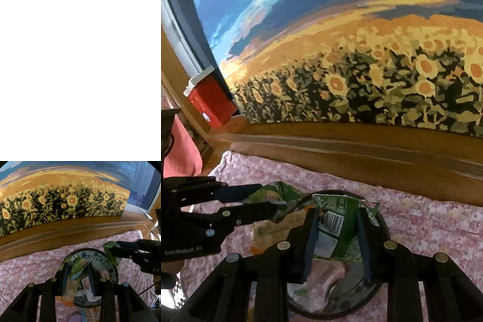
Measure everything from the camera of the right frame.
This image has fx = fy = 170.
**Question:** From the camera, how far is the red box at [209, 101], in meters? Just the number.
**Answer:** 0.481

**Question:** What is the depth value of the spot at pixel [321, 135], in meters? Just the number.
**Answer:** 0.234

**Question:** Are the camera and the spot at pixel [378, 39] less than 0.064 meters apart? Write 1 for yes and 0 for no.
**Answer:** 0

